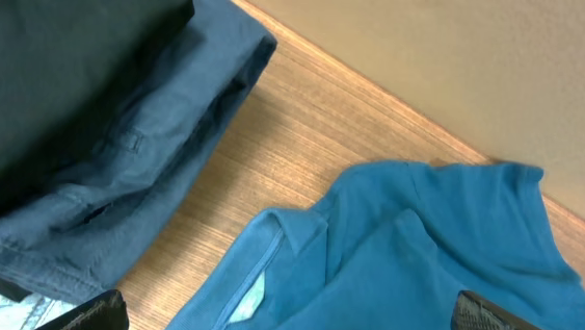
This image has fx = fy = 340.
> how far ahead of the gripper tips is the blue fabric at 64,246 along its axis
9.7cm
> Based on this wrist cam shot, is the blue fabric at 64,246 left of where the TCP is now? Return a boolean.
True
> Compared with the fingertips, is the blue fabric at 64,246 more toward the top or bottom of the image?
Top
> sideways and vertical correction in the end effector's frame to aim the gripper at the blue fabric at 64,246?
Left 13.8cm; down 4.9cm
